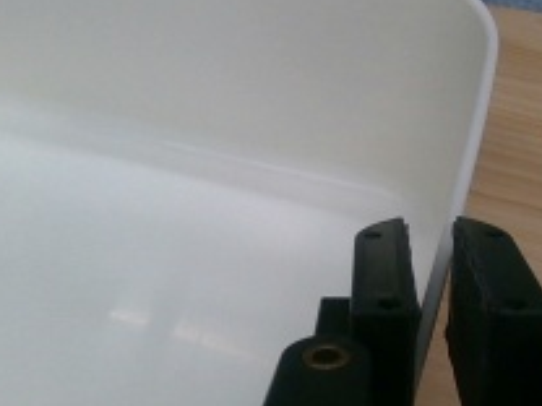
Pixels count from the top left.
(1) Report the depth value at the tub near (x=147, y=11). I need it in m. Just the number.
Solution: 0.221
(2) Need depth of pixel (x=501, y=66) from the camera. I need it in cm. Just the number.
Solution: 27.7
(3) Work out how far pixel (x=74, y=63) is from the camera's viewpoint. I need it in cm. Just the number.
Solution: 25.5
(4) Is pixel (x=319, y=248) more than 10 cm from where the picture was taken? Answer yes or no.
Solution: yes
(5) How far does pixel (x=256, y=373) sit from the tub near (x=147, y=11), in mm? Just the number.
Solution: 136
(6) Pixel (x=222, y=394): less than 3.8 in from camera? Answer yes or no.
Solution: no
